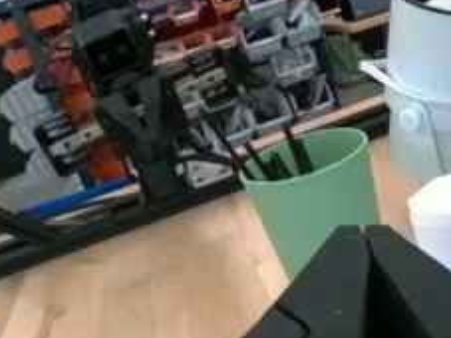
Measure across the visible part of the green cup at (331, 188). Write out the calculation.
Physical span ~ 7.5 cm
Endpoints: (263, 221), (371, 170)
Span in pixels = sqrt((371 - 263)**2 + (221 - 170)**2) = 119 px
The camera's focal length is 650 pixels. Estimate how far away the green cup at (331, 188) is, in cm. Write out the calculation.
Depth = focal length * physical span / span in pixels = 650 * 7.5 / 119 = 41.0 cm
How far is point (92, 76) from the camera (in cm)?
58.5
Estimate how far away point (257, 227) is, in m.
0.647
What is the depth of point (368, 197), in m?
0.408
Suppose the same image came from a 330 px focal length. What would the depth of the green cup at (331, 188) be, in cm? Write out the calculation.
Depth = focal length * physical span / span in pixels = 330 * 7.5 / 119 = 20.8 cm
